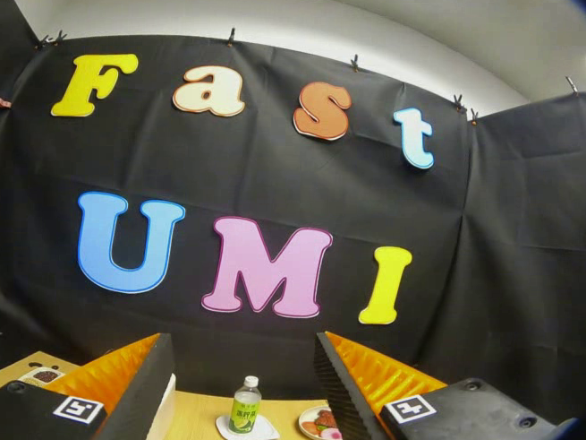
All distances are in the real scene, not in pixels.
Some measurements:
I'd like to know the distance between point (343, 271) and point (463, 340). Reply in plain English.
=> Measured in 3D, the distance from point (343, 271) to point (463, 340) is 578 mm.
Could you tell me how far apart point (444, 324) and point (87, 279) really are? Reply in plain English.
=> The distance of point (444, 324) from point (87, 279) is about 1220 mm.
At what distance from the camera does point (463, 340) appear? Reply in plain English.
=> The estimated depth of point (463, 340) from the camera is 846 mm.
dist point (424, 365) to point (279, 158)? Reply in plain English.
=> A straight line from point (424, 365) to point (279, 158) would be 998 mm long.
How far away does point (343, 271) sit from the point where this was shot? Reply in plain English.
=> The distance between the camera and point (343, 271) comes out to 871 mm.
